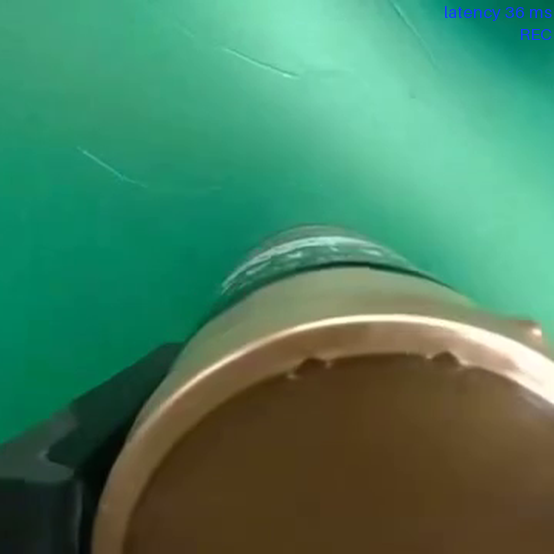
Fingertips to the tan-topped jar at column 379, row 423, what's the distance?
52 mm
